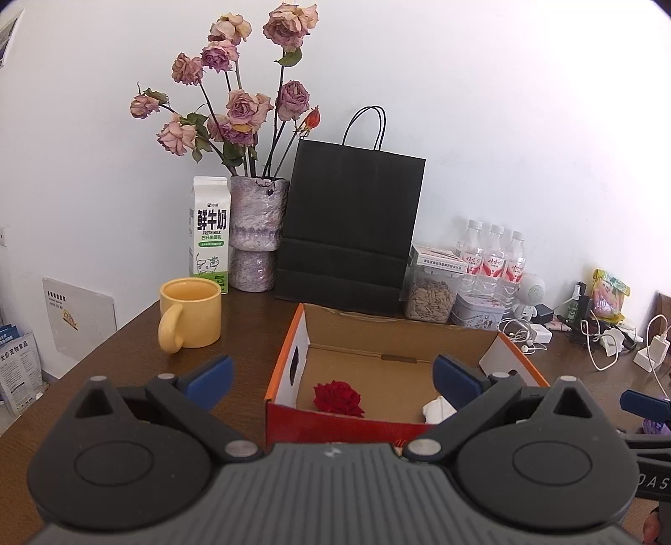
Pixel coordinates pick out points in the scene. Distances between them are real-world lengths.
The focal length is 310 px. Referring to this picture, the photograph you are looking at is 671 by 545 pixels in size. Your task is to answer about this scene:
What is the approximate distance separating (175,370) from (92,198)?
0.729m

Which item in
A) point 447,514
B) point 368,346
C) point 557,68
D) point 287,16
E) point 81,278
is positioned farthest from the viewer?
point 81,278

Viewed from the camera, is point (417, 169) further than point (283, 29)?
Yes

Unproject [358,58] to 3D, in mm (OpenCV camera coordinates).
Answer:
(57, -515, 595)

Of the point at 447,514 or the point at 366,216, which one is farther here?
the point at 366,216

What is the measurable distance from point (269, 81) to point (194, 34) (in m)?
0.291

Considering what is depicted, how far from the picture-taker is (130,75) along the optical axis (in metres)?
0.607

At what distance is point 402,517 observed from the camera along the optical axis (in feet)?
0.131

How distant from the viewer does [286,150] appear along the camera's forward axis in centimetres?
64.9

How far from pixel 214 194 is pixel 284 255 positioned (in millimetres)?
187

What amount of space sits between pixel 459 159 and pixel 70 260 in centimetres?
120.9

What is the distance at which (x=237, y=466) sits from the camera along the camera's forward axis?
0.052m

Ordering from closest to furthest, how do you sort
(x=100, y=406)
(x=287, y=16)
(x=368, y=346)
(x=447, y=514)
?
(x=447, y=514) < (x=100, y=406) < (x=287, y=16) < (x=368, y=346)

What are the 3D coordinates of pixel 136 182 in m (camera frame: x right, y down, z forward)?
(-0.538, -0.265, 0.701)

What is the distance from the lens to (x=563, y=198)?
654mm

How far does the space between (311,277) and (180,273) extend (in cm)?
38.6

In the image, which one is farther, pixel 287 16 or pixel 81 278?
pixel 81 278

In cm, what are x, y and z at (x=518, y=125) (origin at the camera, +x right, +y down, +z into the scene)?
(46.2, -38.7, 61.2)

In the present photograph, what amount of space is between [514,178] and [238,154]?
2.095ft

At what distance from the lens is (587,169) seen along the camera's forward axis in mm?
622

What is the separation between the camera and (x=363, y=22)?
1.848 feet

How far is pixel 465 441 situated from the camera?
0.061m

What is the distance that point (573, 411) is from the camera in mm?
68
